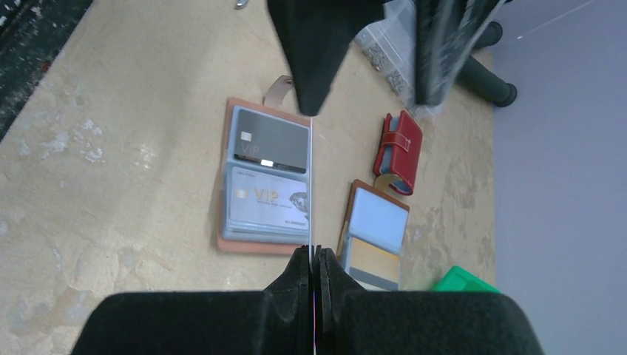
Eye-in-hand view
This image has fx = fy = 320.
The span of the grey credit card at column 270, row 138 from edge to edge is 2.2 inches.
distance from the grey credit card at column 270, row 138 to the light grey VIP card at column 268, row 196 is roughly 2.6 inches
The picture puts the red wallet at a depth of 17.8 inches.
